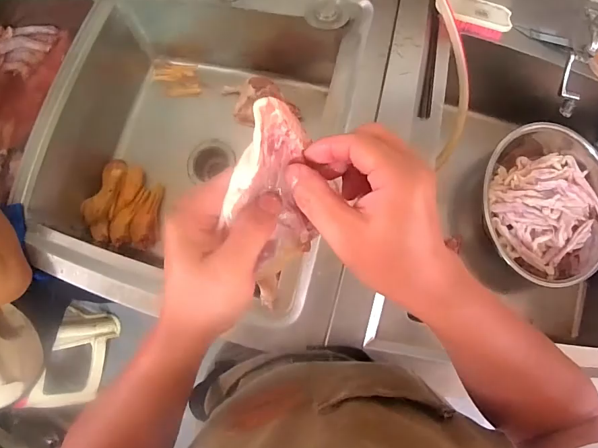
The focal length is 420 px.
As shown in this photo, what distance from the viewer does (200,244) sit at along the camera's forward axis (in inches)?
10.11

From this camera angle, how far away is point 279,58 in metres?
0.90

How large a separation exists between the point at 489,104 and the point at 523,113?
0.280 feet

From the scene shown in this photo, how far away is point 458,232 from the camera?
3.187 ft

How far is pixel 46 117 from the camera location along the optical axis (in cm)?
69.1

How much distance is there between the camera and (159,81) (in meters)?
0.97

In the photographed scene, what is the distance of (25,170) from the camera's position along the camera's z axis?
67.1 cm

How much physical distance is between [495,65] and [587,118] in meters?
0.28

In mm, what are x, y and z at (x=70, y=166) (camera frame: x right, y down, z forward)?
(-482, -111, 774)

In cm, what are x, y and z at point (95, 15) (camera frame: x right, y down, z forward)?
(-44.5, -43.5, 73.3)

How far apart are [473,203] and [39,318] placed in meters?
1.19

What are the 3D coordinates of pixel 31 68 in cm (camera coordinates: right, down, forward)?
(-72.9, -39.7, 88.7)

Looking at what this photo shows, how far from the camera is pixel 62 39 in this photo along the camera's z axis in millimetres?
906

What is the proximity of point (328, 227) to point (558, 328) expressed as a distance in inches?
35.92

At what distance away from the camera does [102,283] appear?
0.63 meters

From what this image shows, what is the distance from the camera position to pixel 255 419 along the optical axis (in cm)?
30.9
